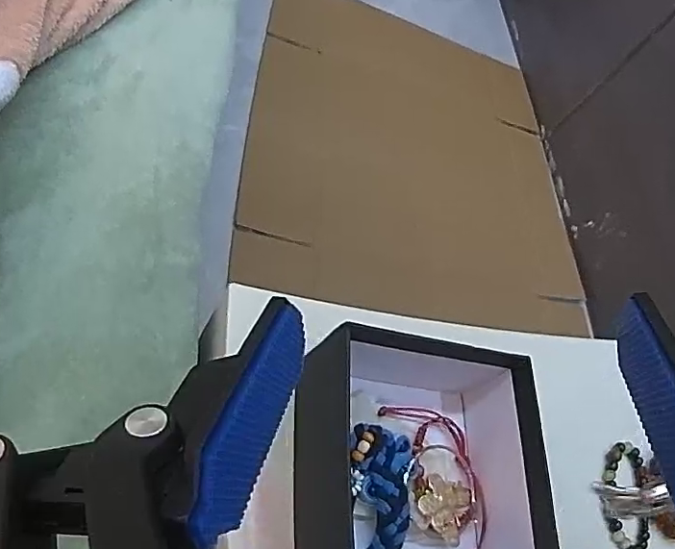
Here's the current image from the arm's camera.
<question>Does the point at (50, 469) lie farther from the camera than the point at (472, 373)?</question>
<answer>No</answer>
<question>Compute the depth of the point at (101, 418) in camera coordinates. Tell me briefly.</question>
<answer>The point at (101, 418) sits about 255mm away.</answer>
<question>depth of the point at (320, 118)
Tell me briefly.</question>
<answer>It's about 1062mm away.</answer>
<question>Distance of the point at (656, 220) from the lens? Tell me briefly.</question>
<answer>Maybe 990mm.</answer>
